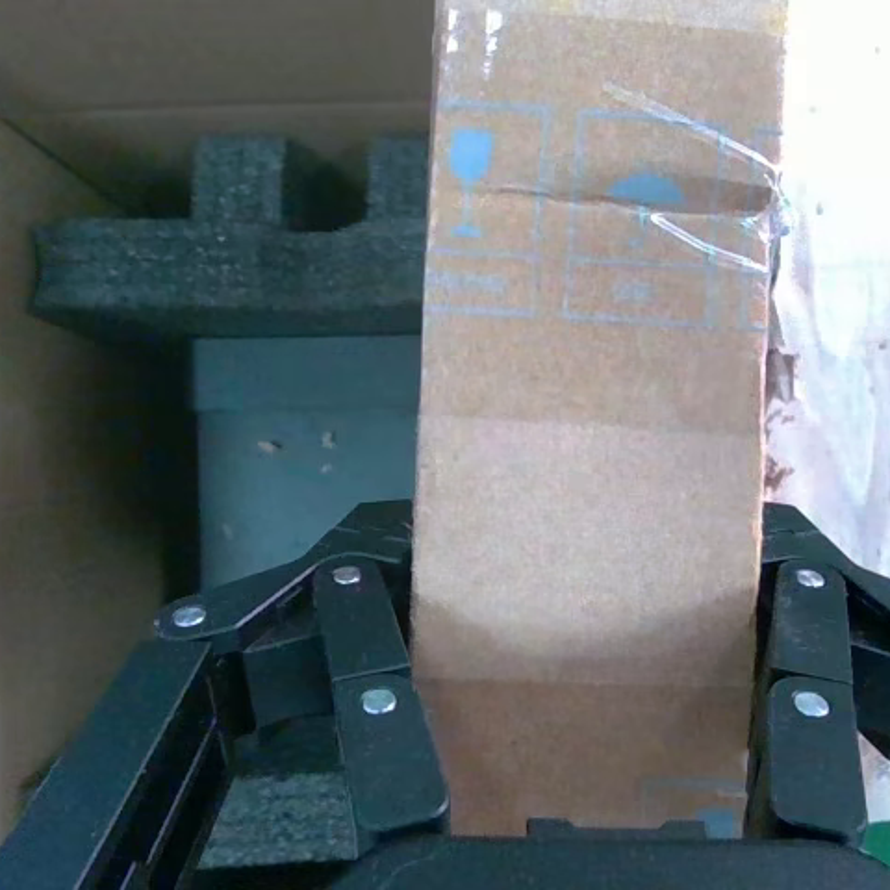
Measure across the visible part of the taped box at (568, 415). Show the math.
Physical size ≈ 4.8 cm
Opposite edges: (421, 409), (758, 423)
Size in the image = √((758 − 421)² + (423 − 409)²) = 337 px
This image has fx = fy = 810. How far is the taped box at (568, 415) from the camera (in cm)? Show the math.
Distance = focal length × physical size / size in the image = 810 × 4.8 / 337 = 11.5 cm
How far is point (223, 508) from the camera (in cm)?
44.6
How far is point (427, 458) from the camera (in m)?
0.114
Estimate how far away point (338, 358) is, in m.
0.433
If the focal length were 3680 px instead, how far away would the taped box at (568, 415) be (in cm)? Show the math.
Distance = focal length × physical size / size in the image = 3680 × 4.8 / 337 = 52.4 cm
